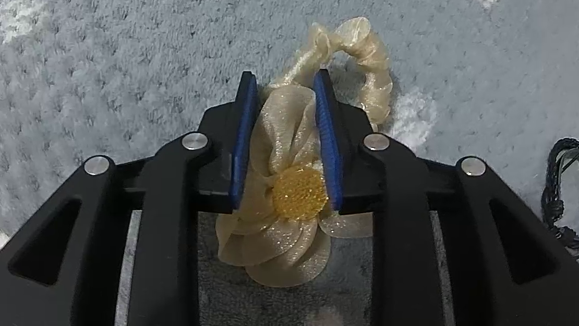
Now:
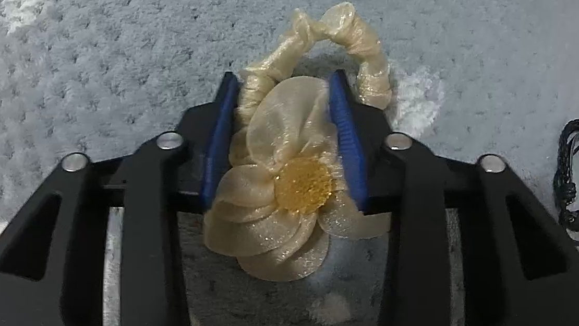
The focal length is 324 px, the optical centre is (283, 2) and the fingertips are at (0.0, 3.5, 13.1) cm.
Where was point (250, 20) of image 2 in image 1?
[248, 38]
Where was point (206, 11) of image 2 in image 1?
[203, 28]
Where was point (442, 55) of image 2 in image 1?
[435, 76]
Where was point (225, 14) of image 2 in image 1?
[222, 32]
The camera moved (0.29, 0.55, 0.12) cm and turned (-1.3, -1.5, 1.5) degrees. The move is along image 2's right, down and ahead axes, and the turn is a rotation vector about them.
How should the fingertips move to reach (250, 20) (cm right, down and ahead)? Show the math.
In image 1: (248, 38)
Lens distortion: too large to triangulate
Depth ~ 14.6 cm
Right of the camera = (x - centre x) * depth / focal length = (250 - 283) * 14.6 / 324 = -1.5 cm
Down from the camera = (y - centre y) * depth / focal length = (20 - 2) * 14.6 / 324 = 0.8 cm
Offset = (right, down, depth) - fingertips = (-1.5, 0.8, 14.6) - (0.0, 3.5, 13.1) = (-1.5, -2.7, 1.5) cm
Between the fingers? no
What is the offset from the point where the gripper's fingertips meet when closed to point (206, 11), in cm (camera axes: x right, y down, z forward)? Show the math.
In image 1: (203, 28)
Lens distortion: too large to triangulate
Depth ~ 14.6 cm
Right of the camera = (x - centre x) * depth / focal length = (206 - 283) * 14.6 / 324 = -3.5 cm
Down from the camera = (y - centre y) * depth / focal length = (11 - 2) * 14.6 / 324 = 0.4 cm
Offset = (right, down, depth) - fingertips = (-3.5, 0.4, 14.6) - (0.0, 3.5, 13.1) = (-3.5, -3.1, 1.5) cm
Between the fingers? no
